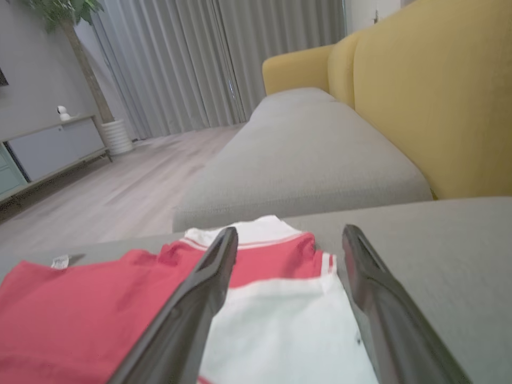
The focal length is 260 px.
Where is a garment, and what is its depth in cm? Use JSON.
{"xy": [77, 309], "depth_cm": 24.9}
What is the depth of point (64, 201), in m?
1.863
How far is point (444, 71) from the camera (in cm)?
48.0
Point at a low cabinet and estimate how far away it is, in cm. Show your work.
Position in the image: (25, 154)
Edges: (2, 140), (25, 189)
Span in pixels = √((25 − 2)² + (189 − 140)²) = 54 px
True span ≈ 35.0 cm
Depth = focal length × true span ÷ span in pixels = 260 × 35.0 ÷ 54 = 168.5 cm
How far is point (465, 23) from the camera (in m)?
0.410
